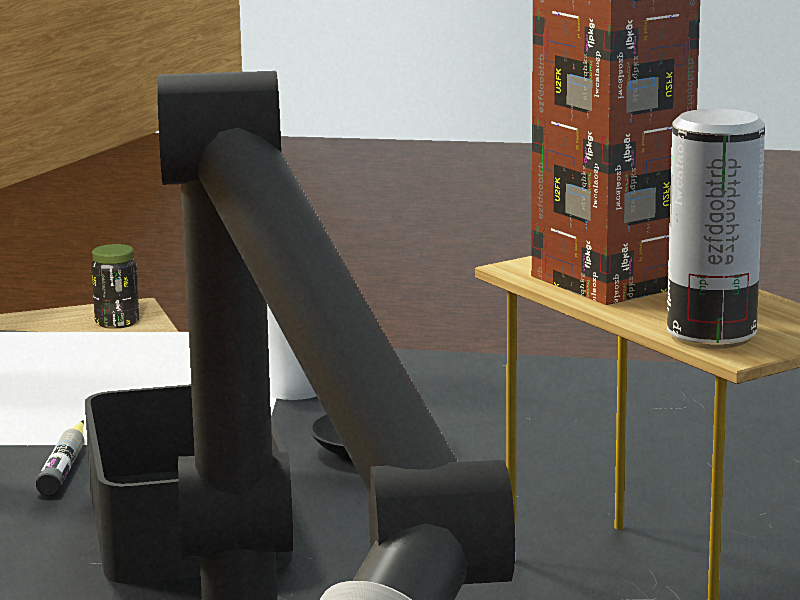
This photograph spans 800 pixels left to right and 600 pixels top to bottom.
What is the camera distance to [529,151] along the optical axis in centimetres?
607.9

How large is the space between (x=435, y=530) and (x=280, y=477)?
9.58 inches

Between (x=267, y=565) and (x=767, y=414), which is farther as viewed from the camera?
(x=767, y=414)

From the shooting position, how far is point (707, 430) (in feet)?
5.312

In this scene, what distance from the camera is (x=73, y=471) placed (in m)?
1.555

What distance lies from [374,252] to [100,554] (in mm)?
3649

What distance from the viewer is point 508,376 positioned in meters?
1.345

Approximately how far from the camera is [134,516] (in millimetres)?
1347

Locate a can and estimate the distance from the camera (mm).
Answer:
[715, 227], 1145 mm

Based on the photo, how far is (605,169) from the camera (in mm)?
1230

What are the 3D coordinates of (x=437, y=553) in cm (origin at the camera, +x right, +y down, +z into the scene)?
(1.8, 12.1, 95.2)

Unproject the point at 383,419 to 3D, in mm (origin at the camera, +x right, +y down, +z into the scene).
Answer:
(-8, 60, 998)

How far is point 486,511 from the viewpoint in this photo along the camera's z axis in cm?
96.5

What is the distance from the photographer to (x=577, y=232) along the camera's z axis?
49.80 inches

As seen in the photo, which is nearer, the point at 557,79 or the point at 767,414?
the point at 557,79

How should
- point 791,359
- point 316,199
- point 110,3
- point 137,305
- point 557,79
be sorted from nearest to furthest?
point 791,359 < point 557,79 < point 137,305 < point 316,199 < point 110,3

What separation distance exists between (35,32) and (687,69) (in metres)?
4.756

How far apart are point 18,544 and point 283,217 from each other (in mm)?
475
